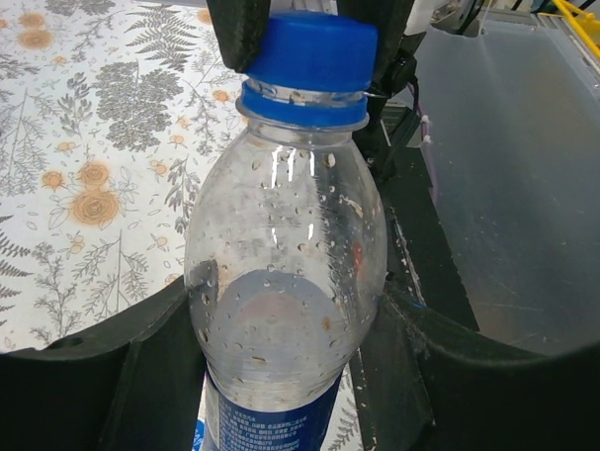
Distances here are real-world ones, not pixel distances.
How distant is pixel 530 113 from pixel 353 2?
63.7 centimetres

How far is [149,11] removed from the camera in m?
0.56

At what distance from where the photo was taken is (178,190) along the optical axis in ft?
1.33

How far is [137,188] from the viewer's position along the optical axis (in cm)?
39.8

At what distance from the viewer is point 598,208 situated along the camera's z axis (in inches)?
20.76

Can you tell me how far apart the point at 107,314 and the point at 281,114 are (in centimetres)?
30.9

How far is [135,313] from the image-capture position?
93mm

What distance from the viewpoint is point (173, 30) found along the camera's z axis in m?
0.55

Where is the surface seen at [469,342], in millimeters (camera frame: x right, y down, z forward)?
(34, 23, 78)

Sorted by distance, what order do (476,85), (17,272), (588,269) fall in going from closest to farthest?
(17,272)
(588,269)
(476,85)

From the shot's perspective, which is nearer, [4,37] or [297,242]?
[297,242]

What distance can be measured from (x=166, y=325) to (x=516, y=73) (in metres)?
0.76

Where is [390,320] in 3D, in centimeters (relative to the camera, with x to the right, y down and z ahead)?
(2.2, 2.3, 9.5)

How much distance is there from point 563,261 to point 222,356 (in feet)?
1.61

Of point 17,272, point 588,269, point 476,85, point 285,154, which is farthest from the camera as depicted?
point 476,85

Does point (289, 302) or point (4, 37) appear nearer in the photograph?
point (289, 302)

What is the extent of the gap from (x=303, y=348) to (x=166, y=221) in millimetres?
317

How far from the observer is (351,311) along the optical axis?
10.3 cm

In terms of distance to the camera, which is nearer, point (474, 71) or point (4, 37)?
point (4, 37)

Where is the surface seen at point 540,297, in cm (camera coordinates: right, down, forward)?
(26.4, 7.9, 43.0)

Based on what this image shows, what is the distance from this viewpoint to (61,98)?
1.446 feet

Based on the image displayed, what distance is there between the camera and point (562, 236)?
485 mm
